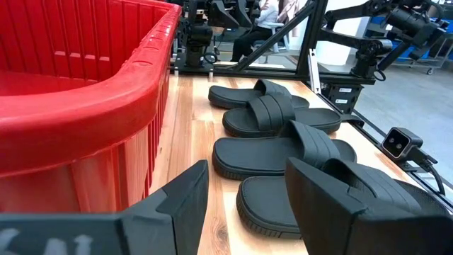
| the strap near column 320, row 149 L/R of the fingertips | right |
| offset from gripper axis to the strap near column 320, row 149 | 12.6 cm to the right; 8.8 cm down |
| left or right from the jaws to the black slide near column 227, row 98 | left |
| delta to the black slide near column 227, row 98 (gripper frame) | 1.3 cm to the left; 5.6 cm down; 42.0 cm forward |
